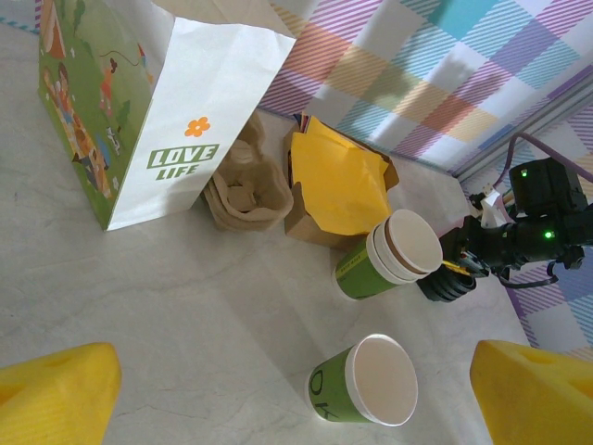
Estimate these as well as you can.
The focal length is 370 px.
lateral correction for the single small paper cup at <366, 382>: right
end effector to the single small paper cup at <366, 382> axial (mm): 203
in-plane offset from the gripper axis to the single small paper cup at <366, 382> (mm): 80 to the right, 248 down
